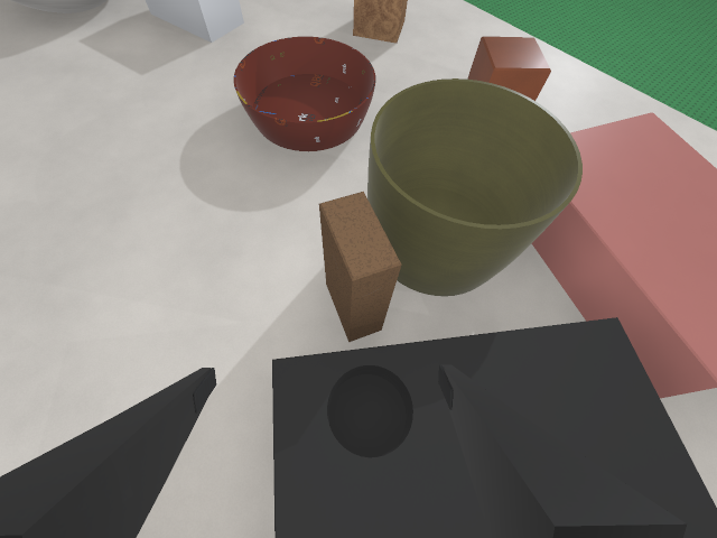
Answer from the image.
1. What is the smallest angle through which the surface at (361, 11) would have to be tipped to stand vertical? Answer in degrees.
0
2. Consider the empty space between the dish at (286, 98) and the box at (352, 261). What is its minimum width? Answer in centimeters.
10.7
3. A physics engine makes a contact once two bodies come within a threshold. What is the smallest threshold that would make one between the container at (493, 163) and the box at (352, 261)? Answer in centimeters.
1.1
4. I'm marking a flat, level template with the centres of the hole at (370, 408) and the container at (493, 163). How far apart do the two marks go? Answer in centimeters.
12.7
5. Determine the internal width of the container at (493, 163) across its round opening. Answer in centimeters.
9.8
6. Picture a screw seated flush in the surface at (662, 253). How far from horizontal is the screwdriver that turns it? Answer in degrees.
90
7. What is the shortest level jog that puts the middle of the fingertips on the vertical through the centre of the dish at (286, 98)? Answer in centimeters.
23.6
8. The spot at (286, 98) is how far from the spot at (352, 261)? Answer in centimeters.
22.4
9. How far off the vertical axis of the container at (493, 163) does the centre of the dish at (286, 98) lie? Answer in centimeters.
15.8
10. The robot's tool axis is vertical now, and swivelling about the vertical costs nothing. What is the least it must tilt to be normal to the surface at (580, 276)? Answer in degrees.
90
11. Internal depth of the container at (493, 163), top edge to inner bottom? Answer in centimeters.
7.9
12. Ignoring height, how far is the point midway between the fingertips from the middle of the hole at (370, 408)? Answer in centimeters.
1.8
